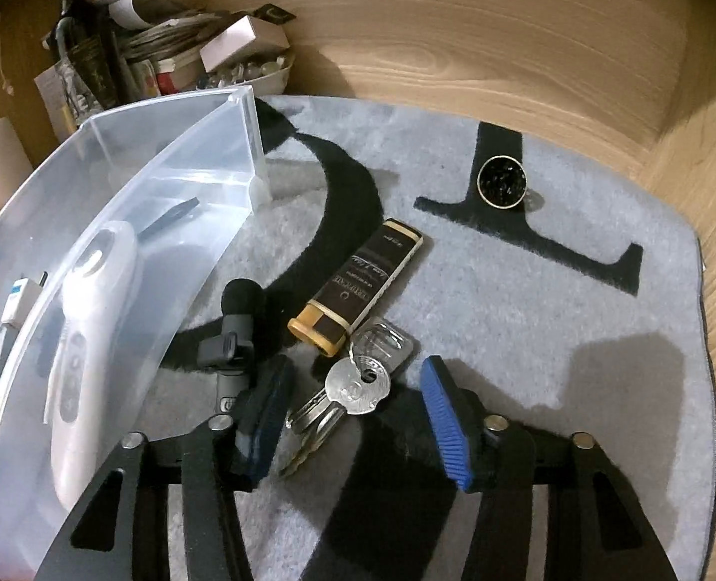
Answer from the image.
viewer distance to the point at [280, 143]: 222 millimeters
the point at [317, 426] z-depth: 107 millimeters
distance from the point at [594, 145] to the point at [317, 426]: 368 millimeters
